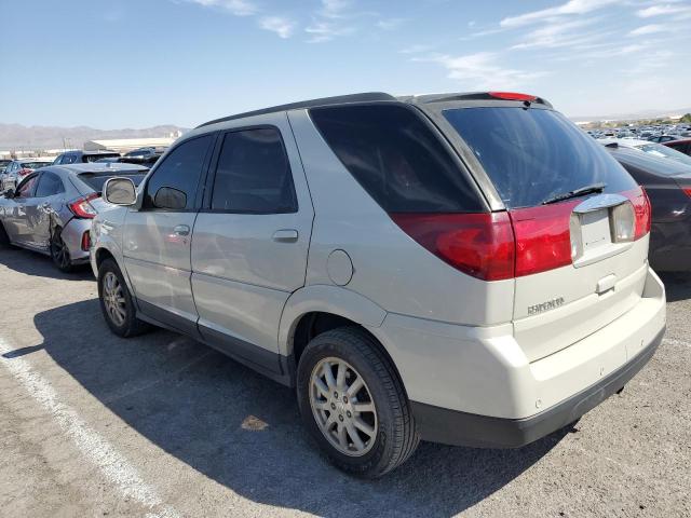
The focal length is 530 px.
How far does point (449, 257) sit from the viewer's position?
2135 mm

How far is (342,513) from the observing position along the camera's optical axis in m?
2.47

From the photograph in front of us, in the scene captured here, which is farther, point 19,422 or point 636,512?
point 19,422

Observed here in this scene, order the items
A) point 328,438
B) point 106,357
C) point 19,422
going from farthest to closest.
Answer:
point 106,357 → point 19,422 → point 328,438

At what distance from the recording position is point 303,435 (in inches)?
124

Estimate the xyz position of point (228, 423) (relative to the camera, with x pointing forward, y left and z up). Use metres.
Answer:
(3.36, 0.74, -1.04)

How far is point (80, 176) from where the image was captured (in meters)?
7.87

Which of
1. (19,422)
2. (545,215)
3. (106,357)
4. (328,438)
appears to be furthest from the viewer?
(106,357)

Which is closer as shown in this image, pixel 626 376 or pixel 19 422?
pixel 626 376

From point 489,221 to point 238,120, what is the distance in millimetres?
2017

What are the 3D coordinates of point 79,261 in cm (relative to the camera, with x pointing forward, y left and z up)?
(743, 371, -4)

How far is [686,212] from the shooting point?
488 centimetres

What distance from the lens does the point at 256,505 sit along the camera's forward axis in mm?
2568

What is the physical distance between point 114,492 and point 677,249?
495 cm

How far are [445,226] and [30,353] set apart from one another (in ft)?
14.0

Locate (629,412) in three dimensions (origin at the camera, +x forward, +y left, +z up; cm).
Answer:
(318, -170, -92)

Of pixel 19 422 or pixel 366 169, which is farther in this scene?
pixel 19 422

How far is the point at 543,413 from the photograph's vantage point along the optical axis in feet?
7.09

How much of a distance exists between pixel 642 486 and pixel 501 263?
4.61ft

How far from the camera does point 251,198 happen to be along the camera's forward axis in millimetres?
3182

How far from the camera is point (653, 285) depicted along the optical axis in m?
3.00

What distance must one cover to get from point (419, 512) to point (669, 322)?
11.0 feet

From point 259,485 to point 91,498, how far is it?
2.78ft
